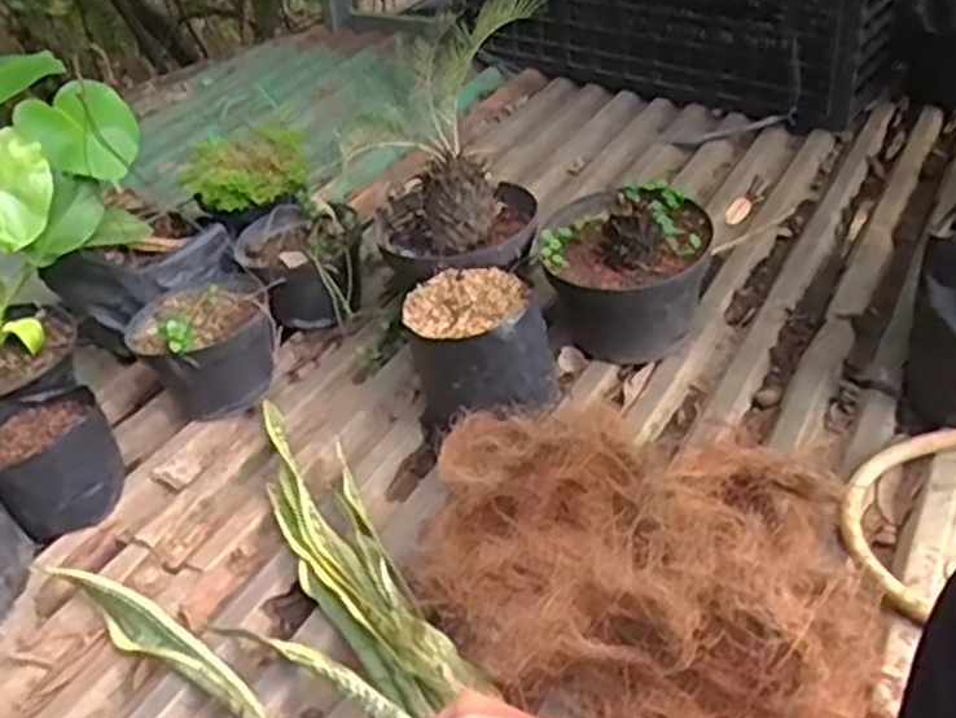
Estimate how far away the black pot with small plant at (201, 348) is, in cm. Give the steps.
Edge pixels: (125, 343), (277, 343)
True span ≈ 19.4 cm
Span in pixels = 277 − 125 = 152 px
Focal length ≈ 920 px
Distance from the camera = focal length × true span ÷ span in pixels = 920 × 19.4 ÷ 152 = 117.4 cm
